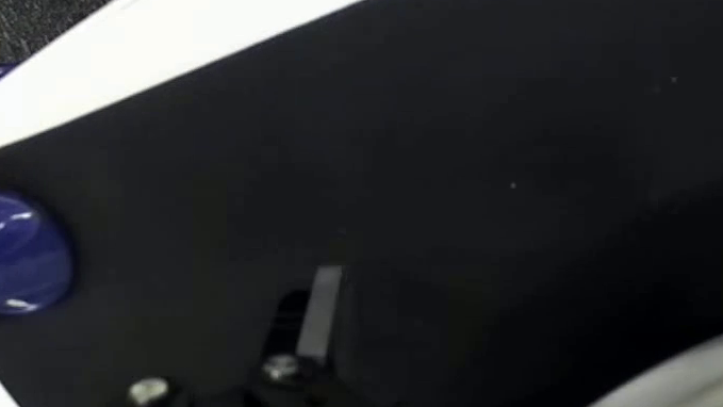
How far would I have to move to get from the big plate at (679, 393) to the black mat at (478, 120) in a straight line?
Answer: 7.9cm
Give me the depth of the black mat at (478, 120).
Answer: 15.7cm
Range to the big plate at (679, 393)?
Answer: 16.5cm
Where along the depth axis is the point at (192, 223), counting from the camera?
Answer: 16.8cm
